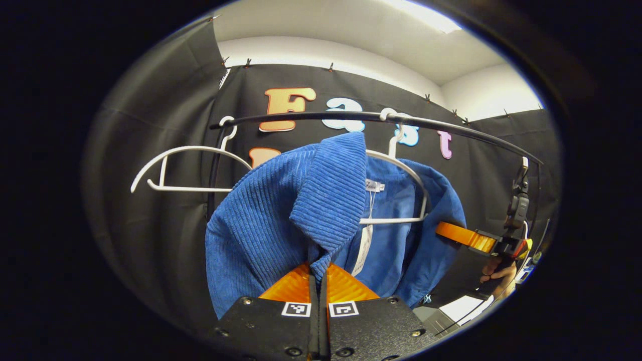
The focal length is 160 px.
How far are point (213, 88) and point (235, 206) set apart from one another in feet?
3.186

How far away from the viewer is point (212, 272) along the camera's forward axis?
107 millimetres

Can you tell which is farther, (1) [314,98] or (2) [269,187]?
(1) [314,98]

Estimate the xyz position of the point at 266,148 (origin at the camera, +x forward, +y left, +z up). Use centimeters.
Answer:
(70.8, 25.4, 18.4)

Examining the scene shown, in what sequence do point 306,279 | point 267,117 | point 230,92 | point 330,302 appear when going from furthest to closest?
point 230,92
point 267,117
point 306,279
point 330,302

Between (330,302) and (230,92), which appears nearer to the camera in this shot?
(330,302)

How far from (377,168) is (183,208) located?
0.777 metres

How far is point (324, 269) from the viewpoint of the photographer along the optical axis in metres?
0.105

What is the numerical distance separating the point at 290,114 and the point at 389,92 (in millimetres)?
890

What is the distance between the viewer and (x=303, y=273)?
106 millimetres

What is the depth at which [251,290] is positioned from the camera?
0.112m

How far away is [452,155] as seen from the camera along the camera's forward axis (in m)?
0.824

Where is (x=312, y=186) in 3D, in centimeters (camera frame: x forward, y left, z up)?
(10.5, 0.5, -0.2)

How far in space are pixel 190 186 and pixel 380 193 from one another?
74.9 cm

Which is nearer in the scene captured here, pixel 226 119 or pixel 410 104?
pixel 226 119

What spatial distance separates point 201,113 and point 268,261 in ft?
2.813

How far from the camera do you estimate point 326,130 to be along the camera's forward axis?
74.3cm

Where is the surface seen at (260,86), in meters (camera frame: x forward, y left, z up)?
(0.706, 0.340, 0.622)

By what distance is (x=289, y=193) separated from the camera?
0.398 feet

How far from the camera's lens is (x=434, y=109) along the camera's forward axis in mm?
829

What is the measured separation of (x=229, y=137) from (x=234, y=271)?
0.322 m

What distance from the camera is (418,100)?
2.669ft

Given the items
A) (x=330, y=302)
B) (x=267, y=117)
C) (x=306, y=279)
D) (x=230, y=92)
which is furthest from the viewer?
(x=230, y=92)
